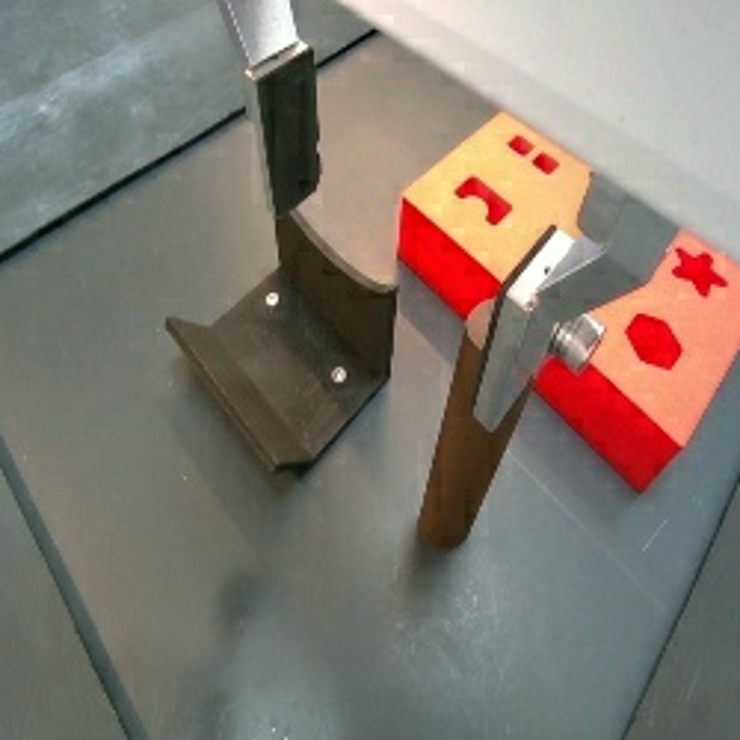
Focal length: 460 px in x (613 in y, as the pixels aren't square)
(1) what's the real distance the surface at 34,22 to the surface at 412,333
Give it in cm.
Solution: 44.8 centimeters
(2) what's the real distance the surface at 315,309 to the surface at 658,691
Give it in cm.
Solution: 28.1 centimeters
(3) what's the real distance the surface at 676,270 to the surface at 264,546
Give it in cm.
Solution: 32.5 centimeters
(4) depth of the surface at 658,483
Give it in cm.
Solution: 31.4 centimeters
